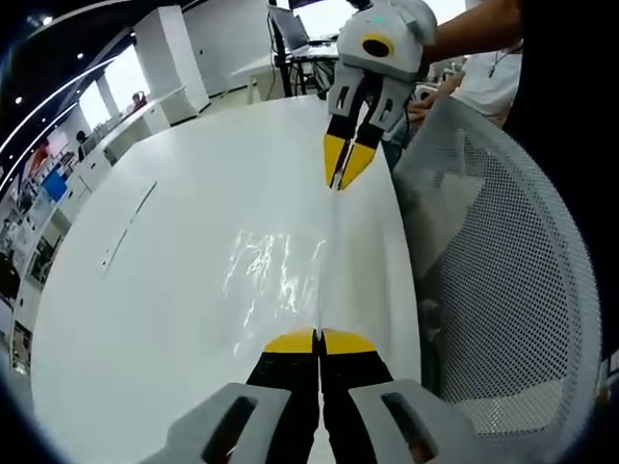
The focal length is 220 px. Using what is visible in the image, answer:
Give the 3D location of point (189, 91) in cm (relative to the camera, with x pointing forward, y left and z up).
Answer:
(297.5, 222.1, 256.0)

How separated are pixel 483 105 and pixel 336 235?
2.915 ft

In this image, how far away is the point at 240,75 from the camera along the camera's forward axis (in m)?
1.762

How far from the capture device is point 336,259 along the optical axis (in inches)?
10.75

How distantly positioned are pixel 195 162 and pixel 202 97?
417.8 cm

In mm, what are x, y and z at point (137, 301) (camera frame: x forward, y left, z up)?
(271, 288, -118)

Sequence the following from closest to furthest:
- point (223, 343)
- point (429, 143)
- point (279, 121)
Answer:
point (223, 343) < point (429, 143) < point (279, 121)

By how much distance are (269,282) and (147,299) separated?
0.720 ft

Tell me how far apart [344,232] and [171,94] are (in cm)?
411.3

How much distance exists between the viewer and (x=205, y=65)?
338.8cm

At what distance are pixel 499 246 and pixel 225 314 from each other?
1.056 feet

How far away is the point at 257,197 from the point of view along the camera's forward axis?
0.371 metres

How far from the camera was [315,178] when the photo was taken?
1.231 ft

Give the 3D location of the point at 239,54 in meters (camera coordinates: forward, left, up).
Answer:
(3.287, 1.480, 3.663)

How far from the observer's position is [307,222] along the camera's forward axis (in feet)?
1.042

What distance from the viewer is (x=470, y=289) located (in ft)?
0.604

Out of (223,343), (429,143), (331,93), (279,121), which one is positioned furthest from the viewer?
(279,121)

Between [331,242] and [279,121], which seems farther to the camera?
[279,121]

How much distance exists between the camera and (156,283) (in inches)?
11.40

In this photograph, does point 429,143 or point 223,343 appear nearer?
point 223,343

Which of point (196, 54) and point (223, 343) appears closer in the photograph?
point (223, 343)

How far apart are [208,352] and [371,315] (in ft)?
0.649

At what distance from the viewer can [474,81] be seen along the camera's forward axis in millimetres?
562
